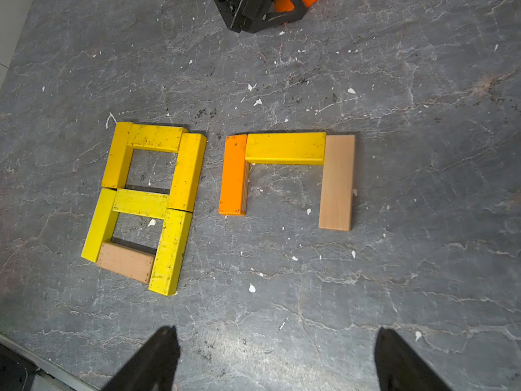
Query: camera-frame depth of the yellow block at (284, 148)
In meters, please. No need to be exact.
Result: Roughly 0.30 meters.
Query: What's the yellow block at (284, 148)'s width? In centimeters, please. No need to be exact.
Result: Something like 3 centimeters.
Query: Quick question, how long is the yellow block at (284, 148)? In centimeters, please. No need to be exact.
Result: 9 centimeters end to end.
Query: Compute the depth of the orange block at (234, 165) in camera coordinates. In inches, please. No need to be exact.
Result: That's 13 inches.
